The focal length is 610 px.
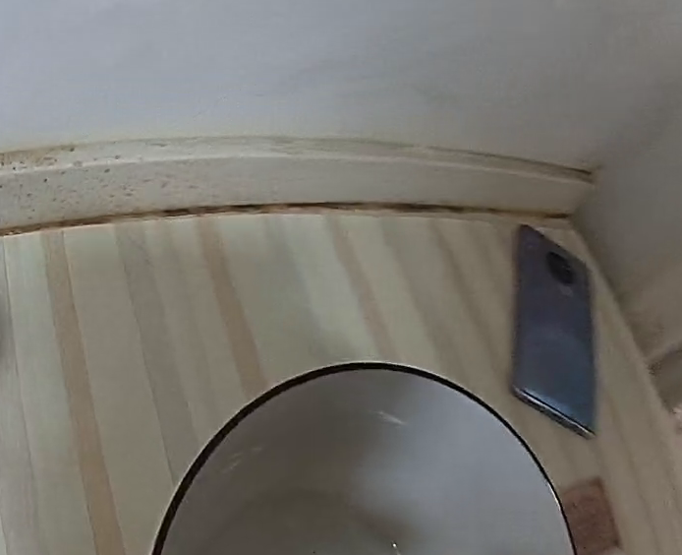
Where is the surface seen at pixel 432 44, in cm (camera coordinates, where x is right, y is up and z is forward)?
(6.2, 14.6, 35.4)

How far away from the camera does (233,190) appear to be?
1.244ft

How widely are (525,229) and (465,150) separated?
0.086 meters

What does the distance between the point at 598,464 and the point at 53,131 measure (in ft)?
1.359

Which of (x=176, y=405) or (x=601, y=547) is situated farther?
(x=601, y=547)

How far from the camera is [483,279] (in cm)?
44.9

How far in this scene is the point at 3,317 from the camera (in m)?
0.277

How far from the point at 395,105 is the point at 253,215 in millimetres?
120

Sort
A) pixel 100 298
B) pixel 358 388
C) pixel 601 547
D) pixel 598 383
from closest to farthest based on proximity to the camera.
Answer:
1. pixel 358 388
2. pixel 100 298
3. pixel 601 547
4. pixel 598 383

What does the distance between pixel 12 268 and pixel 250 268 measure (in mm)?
139

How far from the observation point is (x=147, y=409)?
0.280 meters

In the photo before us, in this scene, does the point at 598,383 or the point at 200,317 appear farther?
the point at 598,383

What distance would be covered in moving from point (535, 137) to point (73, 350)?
1.258 feet

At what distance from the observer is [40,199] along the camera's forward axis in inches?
12.35

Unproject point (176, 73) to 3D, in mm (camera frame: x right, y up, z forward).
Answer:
(-80, 113, 303)

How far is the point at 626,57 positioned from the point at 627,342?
0.792ft

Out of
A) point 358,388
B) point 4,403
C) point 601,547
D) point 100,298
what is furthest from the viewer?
point 601,547

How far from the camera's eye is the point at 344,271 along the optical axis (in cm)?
39.2

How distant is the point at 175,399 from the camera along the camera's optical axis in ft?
0.951

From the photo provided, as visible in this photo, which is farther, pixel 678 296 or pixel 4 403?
pixel 678 296

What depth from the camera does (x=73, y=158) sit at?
0.309 meters

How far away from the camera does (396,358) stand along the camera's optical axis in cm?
36.7

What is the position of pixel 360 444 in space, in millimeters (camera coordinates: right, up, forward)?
(6, -44, 155)
